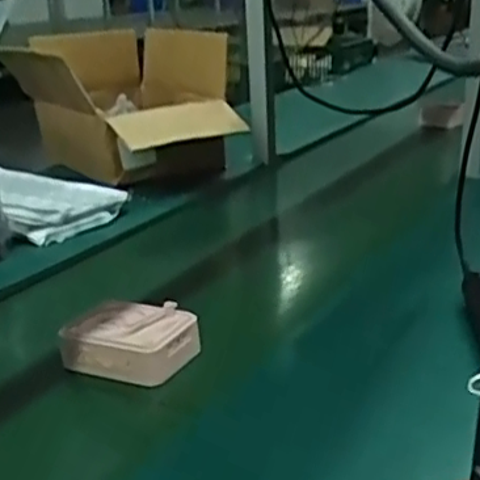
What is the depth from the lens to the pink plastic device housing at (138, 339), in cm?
81.2
